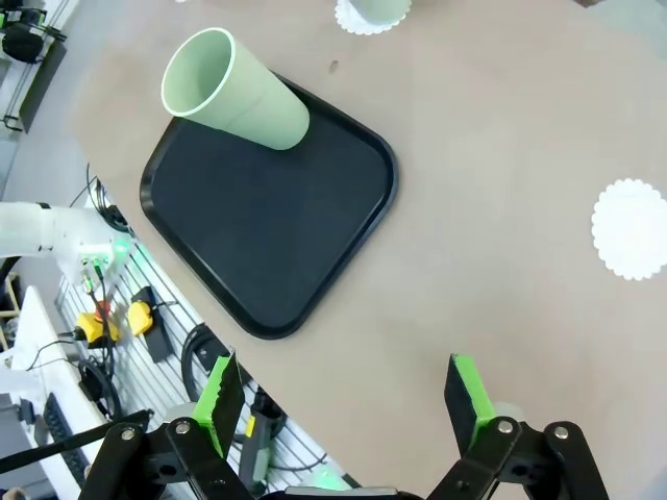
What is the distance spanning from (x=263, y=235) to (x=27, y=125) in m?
3.780

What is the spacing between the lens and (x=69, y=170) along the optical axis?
2.110m

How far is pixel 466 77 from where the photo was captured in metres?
0.346

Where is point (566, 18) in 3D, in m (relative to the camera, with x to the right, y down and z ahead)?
(0.257, -0.274, 0.298)

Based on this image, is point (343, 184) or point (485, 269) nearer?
point (485, 269)

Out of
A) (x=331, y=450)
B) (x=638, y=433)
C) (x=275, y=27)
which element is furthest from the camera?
(x=275, y=27)

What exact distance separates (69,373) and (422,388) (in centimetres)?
87.5

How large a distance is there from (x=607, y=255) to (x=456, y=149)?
18.3 centimetres

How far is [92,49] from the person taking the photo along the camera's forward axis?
7.019ft

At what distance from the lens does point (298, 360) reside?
41.3 centimetres

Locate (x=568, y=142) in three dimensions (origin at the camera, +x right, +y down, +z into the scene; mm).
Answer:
(228, -119, 307)

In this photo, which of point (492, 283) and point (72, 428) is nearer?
point (492, 283)

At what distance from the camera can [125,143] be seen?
1.800ft

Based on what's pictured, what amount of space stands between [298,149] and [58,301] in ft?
3.013

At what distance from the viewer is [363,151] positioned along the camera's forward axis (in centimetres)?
38.2

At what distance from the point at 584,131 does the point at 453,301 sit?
0.718 ft

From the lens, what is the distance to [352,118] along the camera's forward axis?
393mm

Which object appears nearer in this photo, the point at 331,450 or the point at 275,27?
the point at 331,450

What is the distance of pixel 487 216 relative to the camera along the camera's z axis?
340 millimetres

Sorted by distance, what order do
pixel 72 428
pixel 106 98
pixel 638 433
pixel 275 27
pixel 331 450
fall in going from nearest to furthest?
1. pixel 638 433
2. pixel 331 450
3. pixel 275 27
4. pixel 106 98
5. pixel 72 428

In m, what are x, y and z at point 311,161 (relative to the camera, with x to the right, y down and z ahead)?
(-0.027, -0.112, 0.406)

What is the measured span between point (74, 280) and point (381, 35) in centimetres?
78.9

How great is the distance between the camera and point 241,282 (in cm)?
44.1
